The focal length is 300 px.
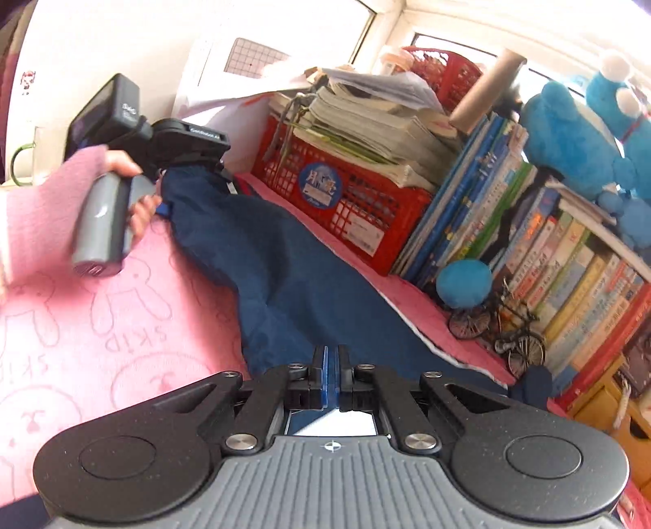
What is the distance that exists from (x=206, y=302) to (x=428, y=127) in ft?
1.155

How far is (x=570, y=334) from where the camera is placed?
344mm

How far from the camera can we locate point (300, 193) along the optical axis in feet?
1.747

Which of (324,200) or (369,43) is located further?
(369,43)

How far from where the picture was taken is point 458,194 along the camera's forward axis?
381mm

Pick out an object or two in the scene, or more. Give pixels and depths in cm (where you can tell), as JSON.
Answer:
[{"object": "pink sleeve", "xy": [57, 210]}, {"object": "small model bicycle", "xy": [509, 326], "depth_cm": 38.8}, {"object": "blue ball", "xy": [464, 283], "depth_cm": 37.5}, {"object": "blue plush toy", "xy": [578, 134], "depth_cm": 26.5}, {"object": "red lattice crate", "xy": [346, 195], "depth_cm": 47.4}]

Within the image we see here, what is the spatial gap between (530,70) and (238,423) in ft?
2.283

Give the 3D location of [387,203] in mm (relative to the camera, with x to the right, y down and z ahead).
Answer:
(79, -110, 430)

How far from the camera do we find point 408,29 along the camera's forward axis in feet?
1.786

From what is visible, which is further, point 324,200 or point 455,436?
point 324,200

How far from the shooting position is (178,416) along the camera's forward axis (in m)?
0.061

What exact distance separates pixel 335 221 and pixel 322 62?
0.408 m

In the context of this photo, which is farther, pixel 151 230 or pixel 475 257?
pixel 475 257

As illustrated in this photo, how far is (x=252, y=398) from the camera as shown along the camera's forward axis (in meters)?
0.076

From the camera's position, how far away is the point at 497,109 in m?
0.325

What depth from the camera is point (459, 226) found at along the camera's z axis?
1.287ft

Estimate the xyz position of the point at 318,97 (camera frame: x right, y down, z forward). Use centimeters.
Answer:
(-2.4, -30.3, 44.9)

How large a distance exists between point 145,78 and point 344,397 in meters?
0.499
